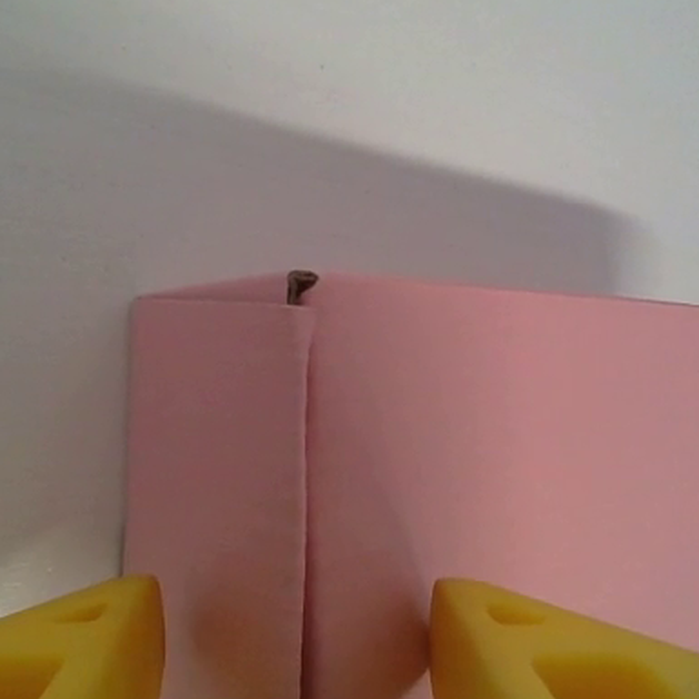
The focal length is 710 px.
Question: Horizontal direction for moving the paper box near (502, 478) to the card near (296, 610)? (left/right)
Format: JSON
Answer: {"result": "left"}

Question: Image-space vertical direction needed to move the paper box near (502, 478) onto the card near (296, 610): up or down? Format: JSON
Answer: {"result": "down"}

